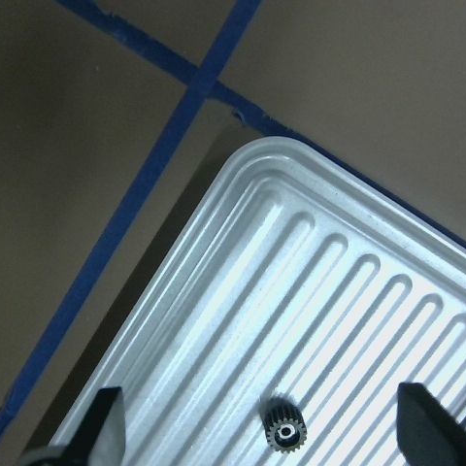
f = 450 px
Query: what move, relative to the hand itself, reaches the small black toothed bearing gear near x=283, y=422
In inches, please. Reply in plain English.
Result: Roughly 0.7 inches right, 1.8 inches down and 2.6 inches forward.
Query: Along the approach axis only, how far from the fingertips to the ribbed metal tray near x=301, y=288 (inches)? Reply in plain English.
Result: 2.8 inches from the fingertips.
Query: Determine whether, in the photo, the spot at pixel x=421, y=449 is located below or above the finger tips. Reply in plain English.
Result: In the photo, the spot at pixel x=421, y=449 is below the finger tips.
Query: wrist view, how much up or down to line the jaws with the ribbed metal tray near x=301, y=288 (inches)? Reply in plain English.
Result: Around 0.9 inches up, I think.
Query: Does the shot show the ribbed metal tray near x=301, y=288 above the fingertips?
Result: Yes.
